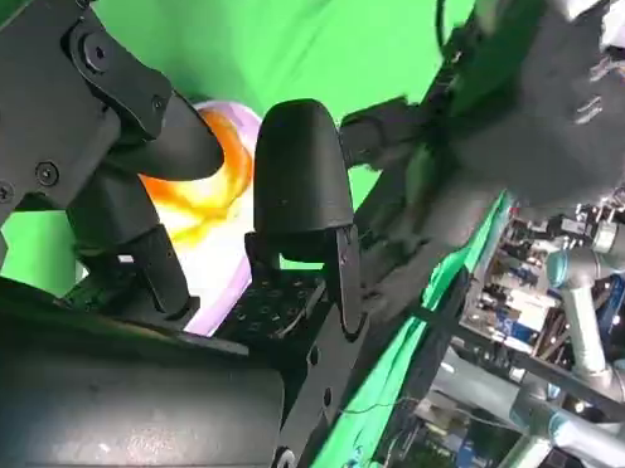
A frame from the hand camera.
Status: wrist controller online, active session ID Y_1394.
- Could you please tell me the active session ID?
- It is Y_1394.
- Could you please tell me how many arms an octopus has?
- An octopus has eight arms.
- Tell me how far into the scene the spot at (533, 117) sits, measured from the camera. A rough figure will do. Don't use digits.
- seventeen centimetres
- Say which is nearer to the lens: the plate @ (216, 306) or the spot at (40, 278).
- the spot at (40, 278)
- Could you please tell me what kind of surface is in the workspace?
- The work surface is covered with bright green material.
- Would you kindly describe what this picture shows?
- Black robotic fingers are in front of a pale dish with something orange and white in it, on a green surface, with robot arms and a cluttered workspace in the background.
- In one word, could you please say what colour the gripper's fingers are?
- Black
